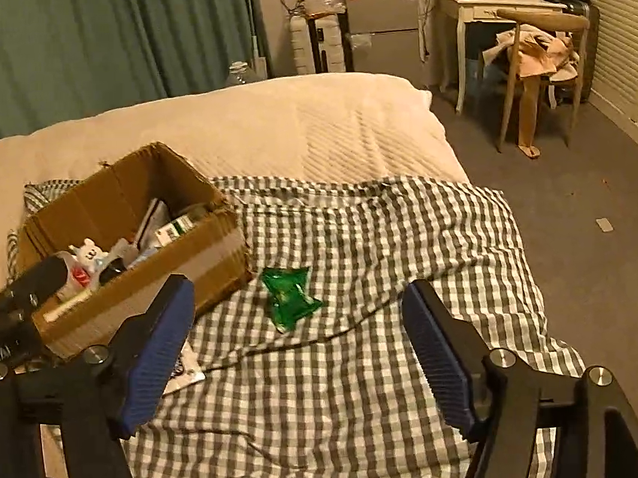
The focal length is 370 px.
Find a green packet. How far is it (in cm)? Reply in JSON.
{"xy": [289, 296], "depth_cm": 44.9}
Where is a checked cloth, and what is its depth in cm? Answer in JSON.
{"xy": [360, 383], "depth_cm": 35.5}
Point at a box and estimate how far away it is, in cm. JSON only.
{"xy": [120, 300], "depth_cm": 34.7}
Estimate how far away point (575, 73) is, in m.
1.368
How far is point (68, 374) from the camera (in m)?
0.069
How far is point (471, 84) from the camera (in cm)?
202.2
